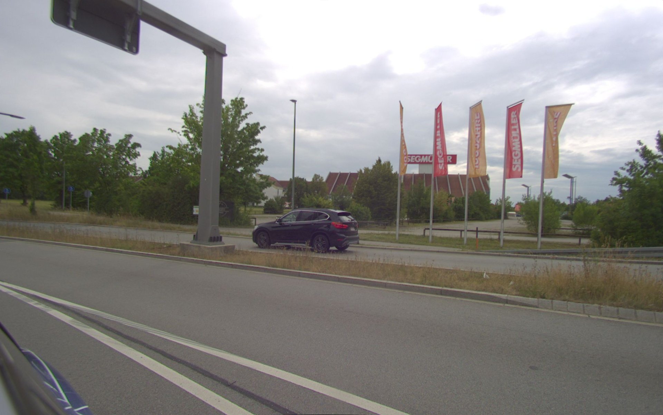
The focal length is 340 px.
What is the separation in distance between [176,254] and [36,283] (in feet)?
12.0

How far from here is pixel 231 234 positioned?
65.4 feet

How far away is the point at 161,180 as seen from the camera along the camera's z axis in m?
33.7

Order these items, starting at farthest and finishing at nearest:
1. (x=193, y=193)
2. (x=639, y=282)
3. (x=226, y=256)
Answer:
(x=193, y=193), (x=226, y=256), (x=639, y=282)

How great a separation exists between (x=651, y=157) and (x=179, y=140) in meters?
33.1

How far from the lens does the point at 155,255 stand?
10.4m

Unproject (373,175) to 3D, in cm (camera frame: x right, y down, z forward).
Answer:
(615, -392, 4488)

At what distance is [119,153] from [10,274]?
3312cm

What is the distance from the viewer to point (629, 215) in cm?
2006

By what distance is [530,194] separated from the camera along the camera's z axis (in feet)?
107

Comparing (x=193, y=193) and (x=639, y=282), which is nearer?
(x=639, y=282)

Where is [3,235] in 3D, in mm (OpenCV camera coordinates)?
(-16710, 1462, 17857)

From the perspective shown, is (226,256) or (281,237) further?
(281,237)

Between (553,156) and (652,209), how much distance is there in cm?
619

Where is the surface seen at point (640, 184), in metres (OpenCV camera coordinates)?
(18.02, -1.21, 19.77)

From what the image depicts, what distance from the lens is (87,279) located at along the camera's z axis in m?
7.51

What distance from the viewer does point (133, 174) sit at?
1395 inches

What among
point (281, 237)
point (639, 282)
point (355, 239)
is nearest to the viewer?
point (639, 282)

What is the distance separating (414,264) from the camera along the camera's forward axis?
947 cm

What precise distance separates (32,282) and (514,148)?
2127cm

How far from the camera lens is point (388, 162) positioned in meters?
46.7

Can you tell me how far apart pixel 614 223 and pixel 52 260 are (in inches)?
1069

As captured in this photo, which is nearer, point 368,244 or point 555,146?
point 368,244
